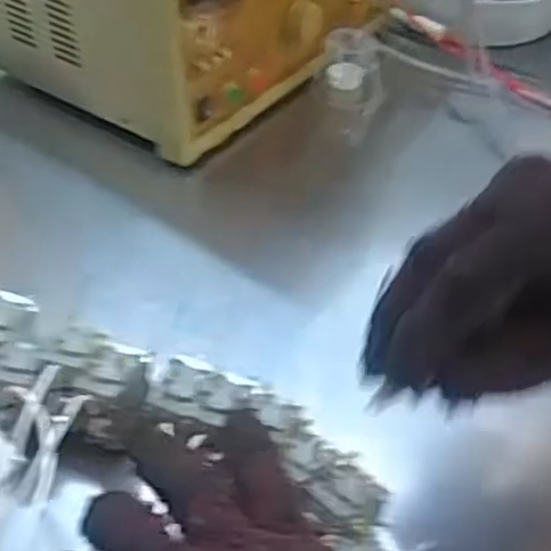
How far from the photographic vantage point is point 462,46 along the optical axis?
736 mm

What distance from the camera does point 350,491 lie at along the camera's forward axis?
34.5 cm

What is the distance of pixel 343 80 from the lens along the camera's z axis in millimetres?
677

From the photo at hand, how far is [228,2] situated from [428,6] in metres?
0.253

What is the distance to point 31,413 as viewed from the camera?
364 millimetres

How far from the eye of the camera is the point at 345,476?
35.1 centimetres

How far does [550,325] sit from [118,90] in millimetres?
404

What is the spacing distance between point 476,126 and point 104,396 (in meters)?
0.426

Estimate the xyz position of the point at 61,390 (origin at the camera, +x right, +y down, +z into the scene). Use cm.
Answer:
(-10.6, 5.8, 40.2)

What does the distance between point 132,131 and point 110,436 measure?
27.2 centimetres

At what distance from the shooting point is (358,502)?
0.340 meters

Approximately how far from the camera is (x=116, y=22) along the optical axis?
0.547 metres

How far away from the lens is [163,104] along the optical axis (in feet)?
1.896

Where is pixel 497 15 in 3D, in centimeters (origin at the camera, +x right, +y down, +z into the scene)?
(22.2, -25.7, 72.5)

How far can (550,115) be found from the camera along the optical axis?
66.8 cm

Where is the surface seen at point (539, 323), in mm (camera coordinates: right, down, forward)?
(105, 19, 294)
